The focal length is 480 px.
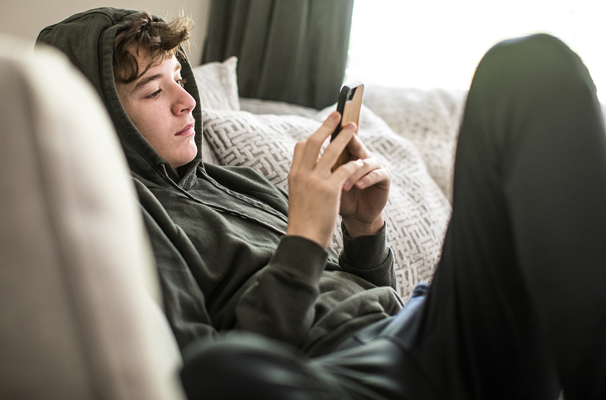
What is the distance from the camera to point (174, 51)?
107 cm

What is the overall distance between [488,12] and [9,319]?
2969mm

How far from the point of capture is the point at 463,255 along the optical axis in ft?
2.06

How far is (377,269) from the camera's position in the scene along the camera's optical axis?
99cm

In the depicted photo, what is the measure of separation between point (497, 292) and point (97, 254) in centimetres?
49

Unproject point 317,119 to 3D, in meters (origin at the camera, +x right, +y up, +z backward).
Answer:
(0.06, 0.31, -1.83)

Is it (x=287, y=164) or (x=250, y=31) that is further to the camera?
(x=250, y=31)

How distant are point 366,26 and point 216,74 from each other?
1389 mm

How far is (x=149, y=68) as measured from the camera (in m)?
1.00

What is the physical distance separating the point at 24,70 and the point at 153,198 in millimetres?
451

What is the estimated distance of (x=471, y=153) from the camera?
627 mm

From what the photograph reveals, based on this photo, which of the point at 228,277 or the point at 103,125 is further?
the point at 228,277

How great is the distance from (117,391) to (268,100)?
2.19 metres

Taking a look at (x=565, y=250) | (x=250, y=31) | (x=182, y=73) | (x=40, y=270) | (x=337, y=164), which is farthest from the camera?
(x=250, y=31)

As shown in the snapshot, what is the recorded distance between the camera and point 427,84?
9.75 feet

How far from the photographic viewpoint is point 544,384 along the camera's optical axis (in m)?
0.66

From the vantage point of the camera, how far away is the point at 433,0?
9.21 feet

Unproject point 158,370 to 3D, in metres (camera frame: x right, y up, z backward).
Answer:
(-0.14, -0.16, -0.46)

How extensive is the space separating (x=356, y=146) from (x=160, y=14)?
1.38m

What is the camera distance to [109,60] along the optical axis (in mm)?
960

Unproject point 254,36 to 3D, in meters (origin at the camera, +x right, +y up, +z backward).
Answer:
(-0.24, 0.82, -2.42)

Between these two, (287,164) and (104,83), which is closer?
(104,83)

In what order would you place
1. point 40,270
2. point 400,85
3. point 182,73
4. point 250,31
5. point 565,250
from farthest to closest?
1. point 400,85
2. point 250,31
3. point 182,73
4. point 565,250
5. point 40,270
